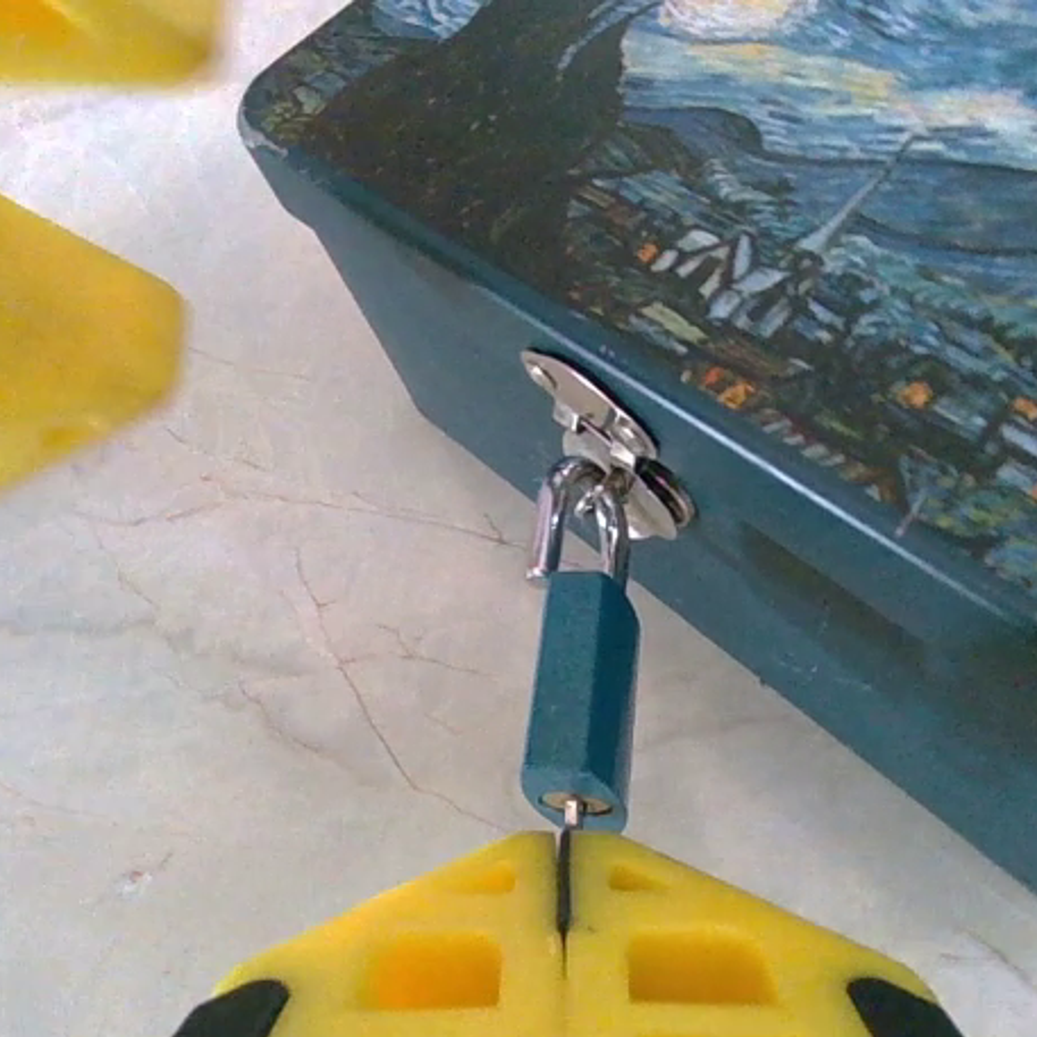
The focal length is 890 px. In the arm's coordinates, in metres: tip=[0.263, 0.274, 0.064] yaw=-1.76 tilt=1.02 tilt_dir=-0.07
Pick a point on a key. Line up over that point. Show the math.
Key: at (566, 836)
Where the gripper would land: (633, 951)
Offset right in the image ≈ 0.002 m
Offset up in the image ≈ 0.004 m
Image right, in the arm's axes = (cos(yaw), sin(yaw)) = (cos(-1.76), sin(-1.76)) = (-0.188, -0.982)
Image up, in the arm's axes = (-sin(yaw), cos(yaw)) = (0.982, -0.188)
Move = offset right * image right + offset up * image up = 0.002 * (-0.188, -0.982) + 0.004 * (0.982, -0.188) = (0.004, -0.003) m
Target = tip + move = (0.263, 0.274) + (0.004, -0.003) = (0.267, 0.271) m
Length of the move = sqrt(0.004^2 + (-0.003)^2) = 0.005 m
Lined up before moving (within 0.02 m)? 0.005 < 0.02, so yes
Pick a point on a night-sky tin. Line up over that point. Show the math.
Night-sky tin: at (901, 296)
Where the gripper would land: (633, 951)
Offset right in the image ≈ 0.042 m
Offset up in the image ≈ 0.053 m
Image right, in the arm's axes = (cos(yaw), sin(yaw)) = (cos(-1.76), sin(-1.76)) = (-0.188, -0.982)
Image up, in the arm's axes = (-sin(yaw), cos(yaw)) = (0.982, -0.188)
Move = offset right * image right + offset up * image up = 0.042 * (-0.188, -0.982) + 0.053 * (0.982, -0.188) = (0.044, -0.051) m
Target = tip + move = (0.263, 0.274) + (0.044, -0.051) = (0.307, 0.223) m
Length of the move = sqrt(0.044^2 + (-0.051)^2) = 0.067 m
Lined up before moving (within 0.02 m)? 0.067 >= 0.02, so no
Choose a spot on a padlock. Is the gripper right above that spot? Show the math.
Padlock: at (584, 693)
Where the gripper would land: (633, 951)
Offset right in the image ≈ 0.003 m
Offset up in the image ≈ 0.019 m
Image right, in the arm's axes = (cos(yaw), sin(yaw)) = (cos(-1.76), sin(-1.76)) = (-0.188, -0.982)
Image up, in the arm's axes = (-sin(yaw), cos(yaw)) = (0.982, -0.188)
Move = offset right * image right + offset up * image up = 0.003 * (-0.188, -0.982) + 0.019 * (0.982, -0.188) = (0.018, -0.007) m
Target = tip + move = (0.263, 0.274) + (0.018, -0.007) = (0.281, 0.267) m
Length of the move = sqrt(0.018^2 + (-0.007)^2) = 0.019 m
Lined up (within 0.02 m)? 0.019 < 0.02, so yes
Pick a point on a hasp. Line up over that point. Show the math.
Hasp: at (602, 432)
Where the gripper would land: (633, 951)
Offset right in the image ≈ 0.007 m (as if seen from straight overhead; perspective puts the point's pixel left of the landing spot)
Offset up in the image ≈ 0.051 m
Image right, in the arm's axes = (cos(yaw), sin(yaw)) = (cos(-1.76), sin(-1.76)) = (-0.188, -0.982)
Image up, in the arm's axes = (-sin(yaw), cos(yaw)) = (0.982, -0.188)
Move = offset right * image right + offset up * image up = 0.007 * (-0.188, -0.982) + 0.051 * (0.982, -0.188) = (0.049, -0.016) m
Target = tip + move = (0.263, 0.274) + (0.049, -0.016) = (0.312, 0.258) m
Length of the move = sqrt(0.049^2 + (-0.016)^2) = 0.052 m
Lined up before moving (within 0.02 m)? 0.052 >= 0.02, so no
